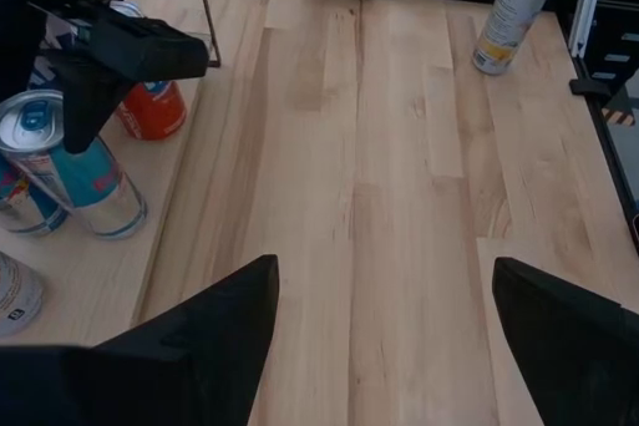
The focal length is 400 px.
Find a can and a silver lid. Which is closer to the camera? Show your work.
Can: pixel (85, 179), depth ≈ 29.3 cm
Silver lid: pixel (24, 130), depth ≈ 25.8 cm
Comparison: 25.8 < 29.3
Closer: silver lid
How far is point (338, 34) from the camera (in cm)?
59.8
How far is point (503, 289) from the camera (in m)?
0.10
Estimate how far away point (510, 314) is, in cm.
9.9
